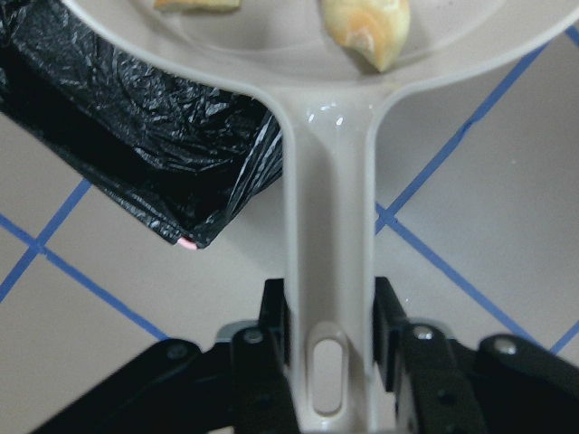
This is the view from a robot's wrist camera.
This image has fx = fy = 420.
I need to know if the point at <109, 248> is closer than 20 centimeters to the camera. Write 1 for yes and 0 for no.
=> 0
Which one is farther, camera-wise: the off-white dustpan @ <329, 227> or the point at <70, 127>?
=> I think the point at <70, 127>.
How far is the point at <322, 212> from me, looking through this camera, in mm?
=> 141 millimeters, roughly.
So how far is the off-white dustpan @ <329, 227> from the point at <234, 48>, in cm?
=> Around 9.2 centimeters.
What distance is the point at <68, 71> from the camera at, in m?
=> The depth is 0.325 meters.
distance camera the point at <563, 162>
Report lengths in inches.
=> Approximately 16.1 inches.
